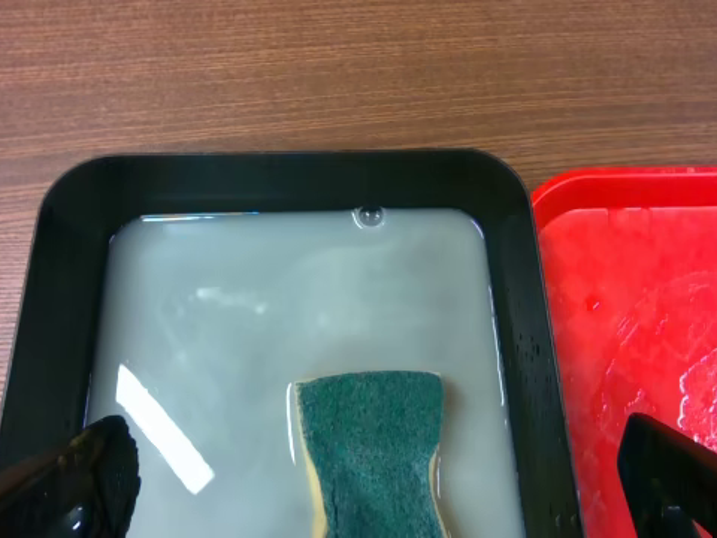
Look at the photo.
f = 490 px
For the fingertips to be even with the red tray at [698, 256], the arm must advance 0.138 meters.
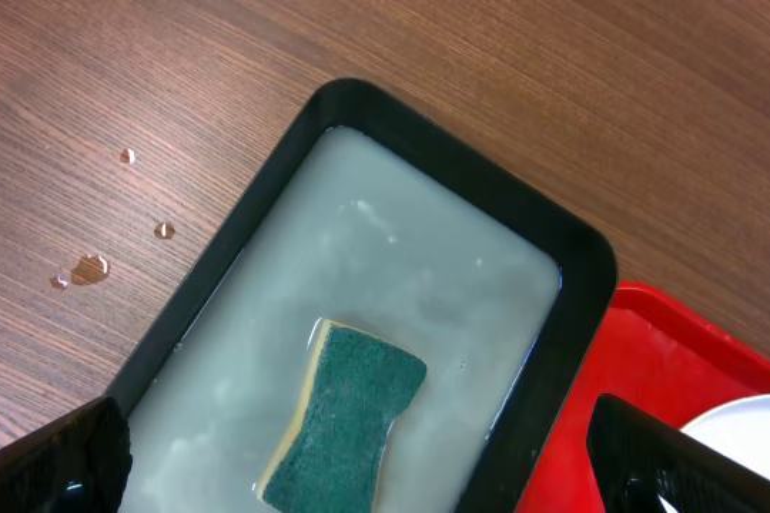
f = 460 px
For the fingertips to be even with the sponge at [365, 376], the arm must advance 0.106 meters.
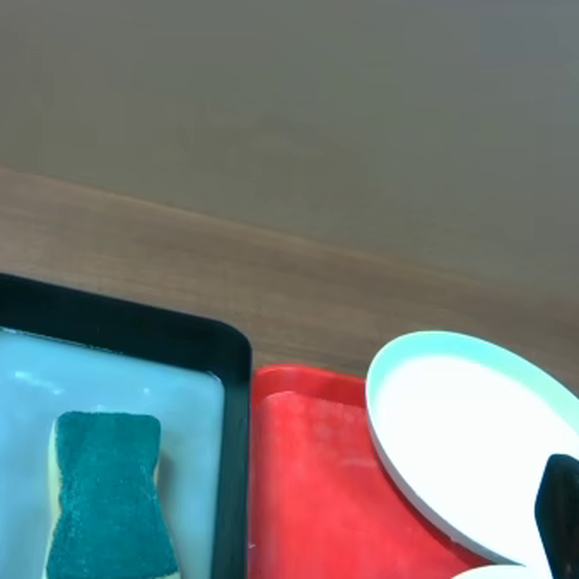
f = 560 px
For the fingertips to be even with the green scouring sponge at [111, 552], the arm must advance 0.086 meters.
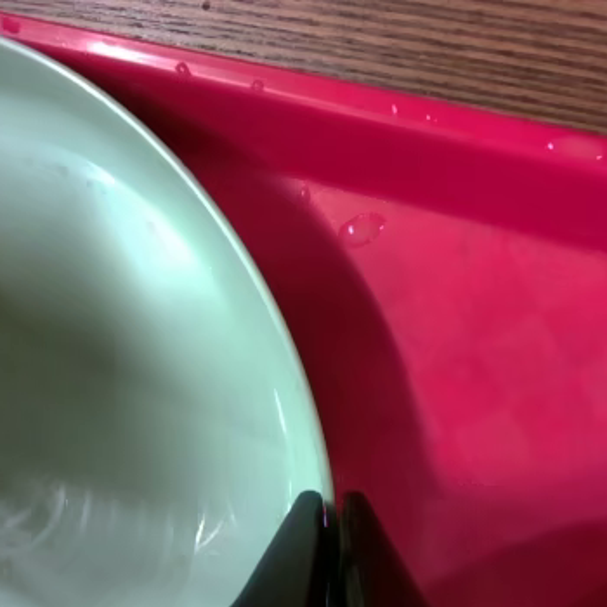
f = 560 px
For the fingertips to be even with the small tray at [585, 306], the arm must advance 0.016 meters.
